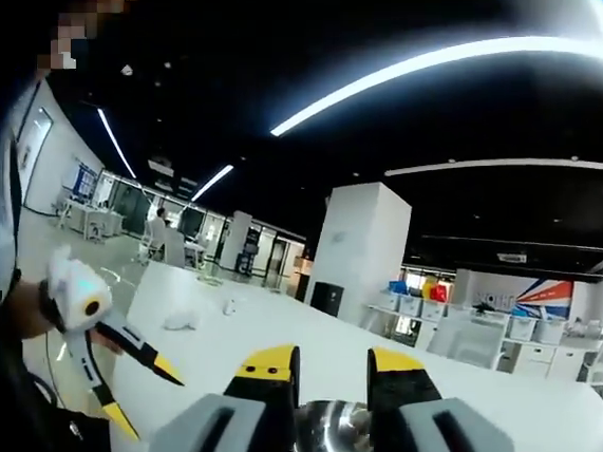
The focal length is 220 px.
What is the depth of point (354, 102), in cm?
212.3
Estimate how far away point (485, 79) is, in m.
1.24
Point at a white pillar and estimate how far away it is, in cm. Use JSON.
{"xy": [363, 234], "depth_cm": 314.0}
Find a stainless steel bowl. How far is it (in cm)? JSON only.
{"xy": [328, 421], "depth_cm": 25.1}
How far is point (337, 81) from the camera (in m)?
1.87
